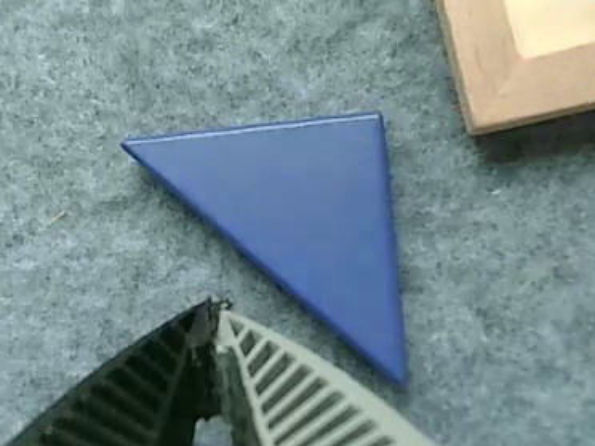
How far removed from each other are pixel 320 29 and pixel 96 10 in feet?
0.14

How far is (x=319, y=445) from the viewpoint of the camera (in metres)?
0.09

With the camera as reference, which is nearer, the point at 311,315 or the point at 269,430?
the point at 269,430

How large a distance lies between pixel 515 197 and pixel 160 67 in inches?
2.73

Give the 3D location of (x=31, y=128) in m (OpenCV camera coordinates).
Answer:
(-0.052, -0.018, 0.139)

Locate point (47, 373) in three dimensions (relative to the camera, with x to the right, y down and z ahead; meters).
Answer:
(-0.048, 0.029, 0.135)

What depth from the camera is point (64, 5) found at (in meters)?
0.14

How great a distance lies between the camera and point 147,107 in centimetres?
13.6

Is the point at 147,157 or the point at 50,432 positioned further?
the point at 147,157

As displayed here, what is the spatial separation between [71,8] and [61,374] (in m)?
0.07

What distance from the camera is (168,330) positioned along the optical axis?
11.9 centimetres

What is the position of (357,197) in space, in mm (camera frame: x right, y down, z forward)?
(10, -4, 122)

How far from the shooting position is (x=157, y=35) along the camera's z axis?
13.7 centimetres

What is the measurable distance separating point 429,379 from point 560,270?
29mm

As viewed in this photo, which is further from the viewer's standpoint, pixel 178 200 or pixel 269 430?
pixel 178 200

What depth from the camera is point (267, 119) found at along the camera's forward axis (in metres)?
0.13

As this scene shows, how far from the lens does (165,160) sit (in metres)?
0.12

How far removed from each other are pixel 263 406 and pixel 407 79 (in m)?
0.07

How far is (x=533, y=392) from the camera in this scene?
0.12 metres

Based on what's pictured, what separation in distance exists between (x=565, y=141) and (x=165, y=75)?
0.240ft

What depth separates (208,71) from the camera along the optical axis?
13.6 cm
